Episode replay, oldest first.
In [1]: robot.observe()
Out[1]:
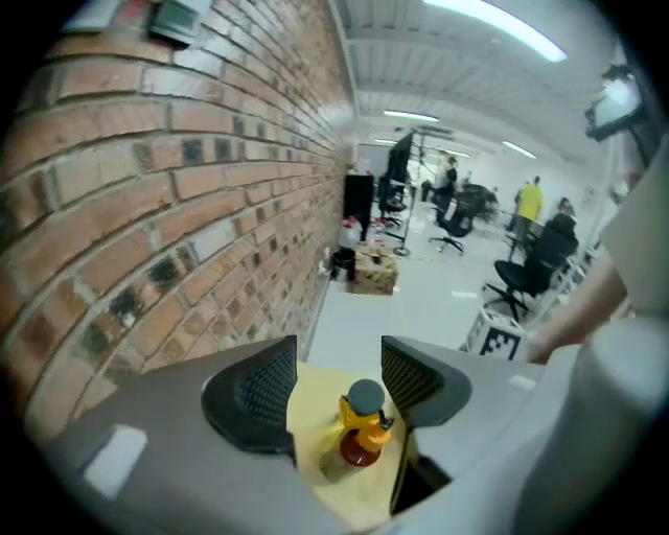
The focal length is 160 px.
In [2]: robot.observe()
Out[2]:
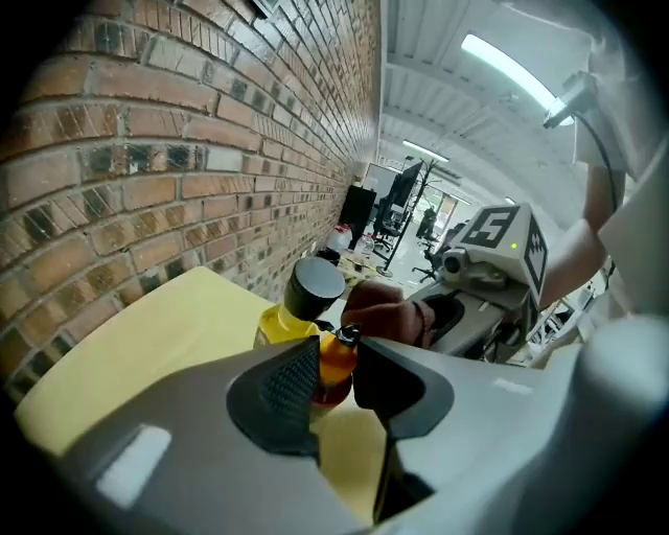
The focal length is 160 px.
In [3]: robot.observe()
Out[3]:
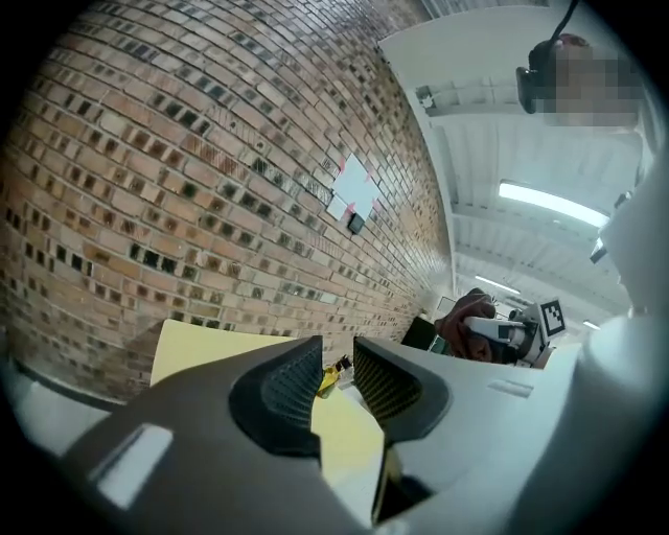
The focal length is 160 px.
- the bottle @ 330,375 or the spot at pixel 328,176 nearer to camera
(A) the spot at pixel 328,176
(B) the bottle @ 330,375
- B
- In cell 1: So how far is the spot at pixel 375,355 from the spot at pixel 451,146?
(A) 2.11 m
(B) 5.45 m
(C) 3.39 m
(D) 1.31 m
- B
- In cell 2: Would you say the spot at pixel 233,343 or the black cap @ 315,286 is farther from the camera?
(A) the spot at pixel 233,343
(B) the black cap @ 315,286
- A
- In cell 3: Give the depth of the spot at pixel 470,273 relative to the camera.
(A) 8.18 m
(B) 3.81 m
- B
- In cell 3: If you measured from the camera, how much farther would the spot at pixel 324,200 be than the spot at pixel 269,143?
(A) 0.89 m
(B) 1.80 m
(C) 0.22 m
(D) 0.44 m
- C
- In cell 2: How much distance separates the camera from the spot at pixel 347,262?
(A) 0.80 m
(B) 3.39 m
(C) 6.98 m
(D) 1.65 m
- D
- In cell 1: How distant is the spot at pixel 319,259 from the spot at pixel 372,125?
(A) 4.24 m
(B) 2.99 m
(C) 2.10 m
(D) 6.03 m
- A
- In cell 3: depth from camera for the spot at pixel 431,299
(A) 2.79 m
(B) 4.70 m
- A
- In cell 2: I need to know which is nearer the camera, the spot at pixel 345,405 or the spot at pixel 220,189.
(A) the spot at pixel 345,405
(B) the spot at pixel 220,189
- A
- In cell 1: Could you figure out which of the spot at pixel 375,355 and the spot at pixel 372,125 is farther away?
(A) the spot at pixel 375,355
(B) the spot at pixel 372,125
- B
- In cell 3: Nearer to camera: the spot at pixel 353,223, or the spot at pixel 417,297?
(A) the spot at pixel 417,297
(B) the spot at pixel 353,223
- B
